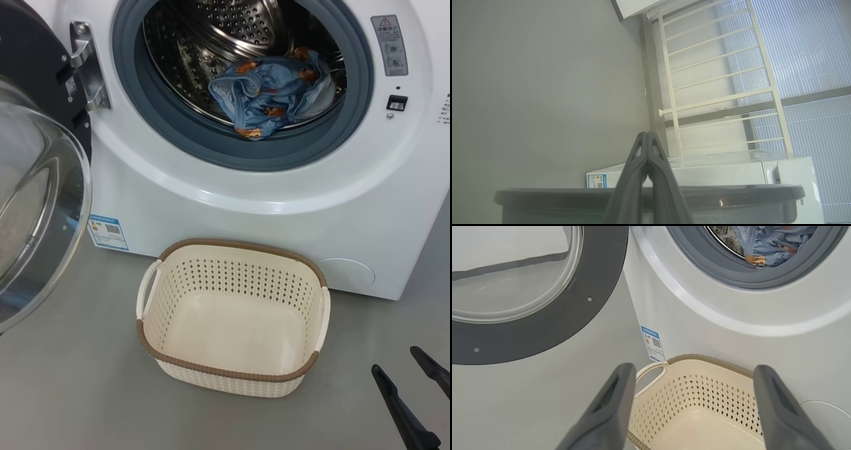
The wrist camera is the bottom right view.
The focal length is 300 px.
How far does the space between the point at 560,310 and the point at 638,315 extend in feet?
0.732

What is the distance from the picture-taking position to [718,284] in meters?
0.499

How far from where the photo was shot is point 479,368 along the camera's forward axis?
95.5 cm

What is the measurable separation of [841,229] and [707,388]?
1.275ft

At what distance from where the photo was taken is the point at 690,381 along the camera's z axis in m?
0.618

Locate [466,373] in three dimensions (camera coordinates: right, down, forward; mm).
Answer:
(-547, 104, 947)

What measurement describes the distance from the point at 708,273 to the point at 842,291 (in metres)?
0.218

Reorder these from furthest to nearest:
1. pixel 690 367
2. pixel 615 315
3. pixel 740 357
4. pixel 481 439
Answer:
1. pixel 615 315
2. pixel 481 439
3. pixel 690 367
4. pixel 740 357

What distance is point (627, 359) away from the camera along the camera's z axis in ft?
2.769

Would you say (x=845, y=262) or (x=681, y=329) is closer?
(x=845, y=262)

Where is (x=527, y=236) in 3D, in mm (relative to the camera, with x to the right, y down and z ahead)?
(-180, -149, 450)

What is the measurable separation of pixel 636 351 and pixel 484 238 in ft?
1.681

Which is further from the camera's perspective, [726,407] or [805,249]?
[726,407]

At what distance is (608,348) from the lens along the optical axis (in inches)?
35.75

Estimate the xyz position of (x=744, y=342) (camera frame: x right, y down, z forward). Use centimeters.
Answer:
(16.1, 0.9, 50.3)

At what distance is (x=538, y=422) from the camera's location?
0.717m

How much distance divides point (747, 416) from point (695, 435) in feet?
0.368

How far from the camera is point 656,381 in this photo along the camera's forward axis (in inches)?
22.89

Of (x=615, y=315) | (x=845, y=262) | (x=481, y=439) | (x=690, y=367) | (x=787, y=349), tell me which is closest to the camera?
(x=845, y=262)

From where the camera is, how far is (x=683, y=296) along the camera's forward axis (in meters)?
0.565

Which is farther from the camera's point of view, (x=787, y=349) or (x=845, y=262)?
(x=787, y=349)

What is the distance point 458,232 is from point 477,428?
0.504m

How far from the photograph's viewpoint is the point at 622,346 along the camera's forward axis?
903 millimetres
